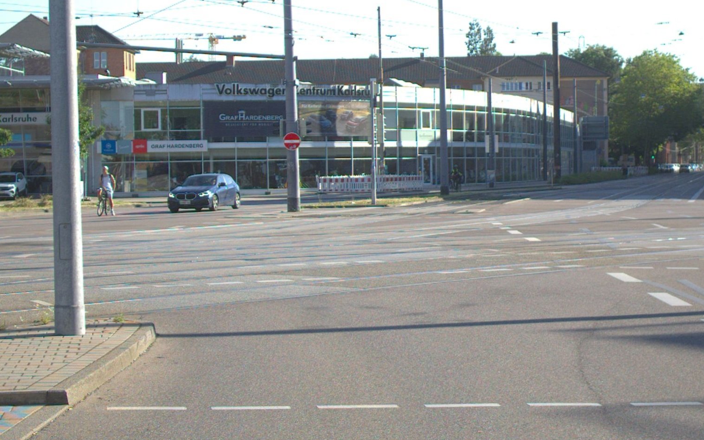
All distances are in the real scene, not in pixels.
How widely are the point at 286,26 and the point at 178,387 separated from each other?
40.2m

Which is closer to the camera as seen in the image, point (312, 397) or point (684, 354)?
point (312, 397)

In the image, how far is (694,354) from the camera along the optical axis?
1392 centimetres

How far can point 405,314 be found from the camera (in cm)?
1709

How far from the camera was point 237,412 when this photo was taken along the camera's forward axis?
1037 centimetres

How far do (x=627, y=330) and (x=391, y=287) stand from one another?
5060 mm

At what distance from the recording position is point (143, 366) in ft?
41.4

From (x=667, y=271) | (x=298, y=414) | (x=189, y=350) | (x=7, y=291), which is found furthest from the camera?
(x=667, y=271)

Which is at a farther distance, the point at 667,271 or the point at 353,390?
the point at 667,271

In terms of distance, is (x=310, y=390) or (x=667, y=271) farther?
(x=667, y=271)

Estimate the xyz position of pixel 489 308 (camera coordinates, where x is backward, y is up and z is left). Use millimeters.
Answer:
(-17837, -987, -1539)

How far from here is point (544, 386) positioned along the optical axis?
11.8 meters

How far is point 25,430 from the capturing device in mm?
9395

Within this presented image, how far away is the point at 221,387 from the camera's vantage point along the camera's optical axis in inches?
457

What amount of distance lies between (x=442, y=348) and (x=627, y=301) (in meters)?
5.45

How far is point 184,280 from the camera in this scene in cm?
2218

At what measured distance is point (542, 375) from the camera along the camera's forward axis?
12.4 meters

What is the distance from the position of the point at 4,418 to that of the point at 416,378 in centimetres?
359

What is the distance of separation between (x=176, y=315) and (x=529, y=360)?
189 inches

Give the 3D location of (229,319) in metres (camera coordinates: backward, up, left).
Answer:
(-16.34, -1.01, 1.25)

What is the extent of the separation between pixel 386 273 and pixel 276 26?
2888cm

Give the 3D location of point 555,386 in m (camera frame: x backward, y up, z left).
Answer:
(-11.79, -1.22, -1.50)

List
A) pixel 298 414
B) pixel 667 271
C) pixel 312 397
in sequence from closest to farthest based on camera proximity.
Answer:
pixel 298 414 → pixel 312 397 → pixel 667 271
